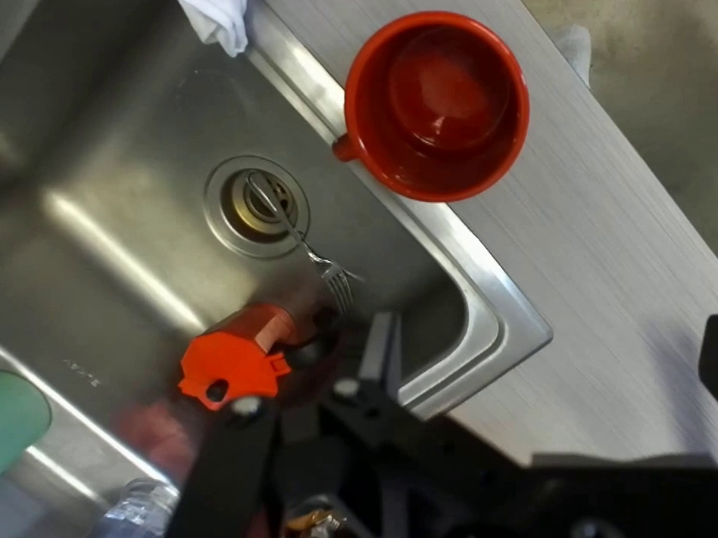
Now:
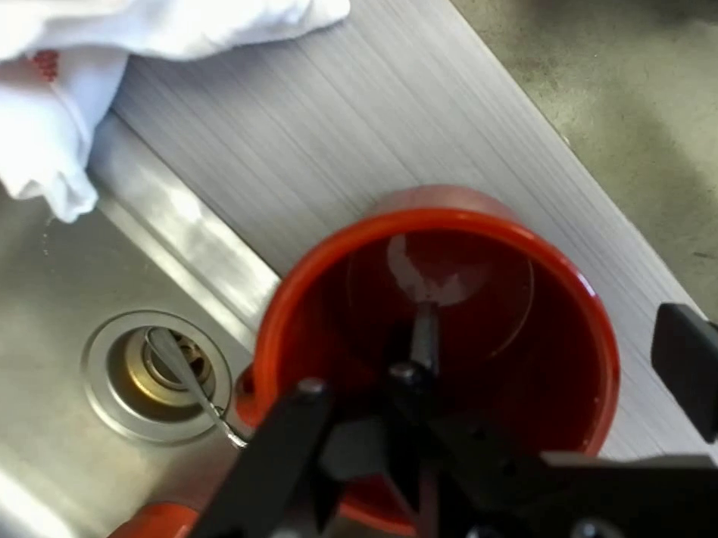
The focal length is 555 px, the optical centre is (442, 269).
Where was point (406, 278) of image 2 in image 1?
[428, 97]
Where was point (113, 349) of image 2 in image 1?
[224, 187]
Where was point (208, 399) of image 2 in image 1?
[293, 226]
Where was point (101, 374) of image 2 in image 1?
[216, 206]
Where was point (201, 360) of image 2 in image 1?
[285, 201]
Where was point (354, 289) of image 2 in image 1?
[397, 103]
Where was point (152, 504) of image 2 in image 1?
[253, 303]
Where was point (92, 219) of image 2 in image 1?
[210, 84]
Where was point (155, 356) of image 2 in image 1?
[253, 194]
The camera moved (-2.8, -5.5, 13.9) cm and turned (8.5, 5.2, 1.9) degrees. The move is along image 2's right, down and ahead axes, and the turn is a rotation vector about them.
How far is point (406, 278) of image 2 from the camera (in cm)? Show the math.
Same point in image 1: (428, 97)
Lens distortion: small
Corrected for the turn = (428, 97) rotated by (-8.5, -5.2, -1.9) degrees = (374, 184)
Shift in y = 184 − 278 = -94 px
Pixels from centre = 184 − 269 = -85 px
Depth = (focal length × move down − pixels from centre × move ahead) / shift = (555 × (-5.5) − (-85) × 13.9) / (-94) = (-3052.5 − (-1181.5)) / (-94) = -1871 / (-94) = 19.9 cm
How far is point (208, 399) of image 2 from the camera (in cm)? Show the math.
Same point in image 1: (293, 226)
Lens distortion: small
Corrected for the turn = (293, 226) rotated by (-8.5, -5.2, -1.9) degrees = (237, 314)
Shift in y = 314 − 399 = -85 px
Pixels from centre = 314 − 269 = 45 px
Depth = (focal length × move down − pixels from centre × move ahead) / shift = (555 × (-5.5) − 45 × 13.9) / (-85) = (-3052.5 − 625.5) / (-85) = -3678 / (-85) = 43.3 cm
